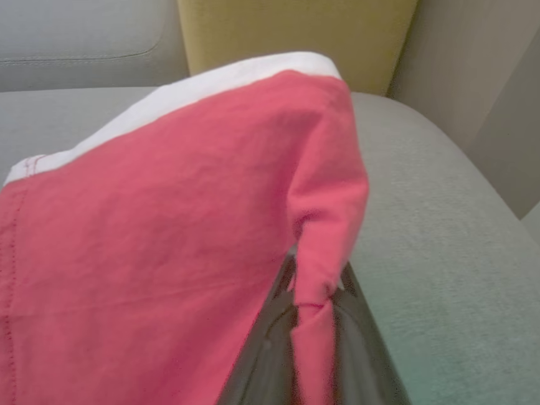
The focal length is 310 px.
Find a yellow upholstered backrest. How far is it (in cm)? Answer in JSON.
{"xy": [340, 17], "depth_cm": 37.3}
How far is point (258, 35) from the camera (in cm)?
36.8
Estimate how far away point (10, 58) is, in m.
0.370
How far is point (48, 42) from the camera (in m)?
0.389
